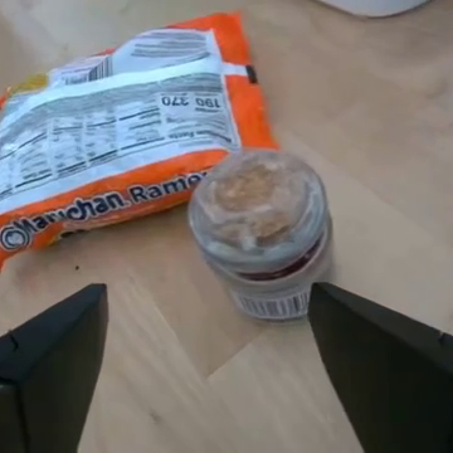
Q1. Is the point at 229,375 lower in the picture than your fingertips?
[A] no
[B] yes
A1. [B] yes

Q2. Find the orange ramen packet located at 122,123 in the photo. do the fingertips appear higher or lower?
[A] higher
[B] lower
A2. [B] lower

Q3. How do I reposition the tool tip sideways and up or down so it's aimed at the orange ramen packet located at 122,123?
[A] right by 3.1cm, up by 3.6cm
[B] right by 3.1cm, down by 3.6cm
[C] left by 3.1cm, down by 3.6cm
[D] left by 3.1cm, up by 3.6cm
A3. [D] left by 3.1cm, up by 3.6cm

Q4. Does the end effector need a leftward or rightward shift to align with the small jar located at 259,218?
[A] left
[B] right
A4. [B] right

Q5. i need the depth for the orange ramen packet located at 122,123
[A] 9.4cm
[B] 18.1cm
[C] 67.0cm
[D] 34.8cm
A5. [B] 18.1cm

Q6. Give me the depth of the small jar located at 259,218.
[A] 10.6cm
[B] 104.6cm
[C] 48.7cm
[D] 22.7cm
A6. [A] 10.6cm

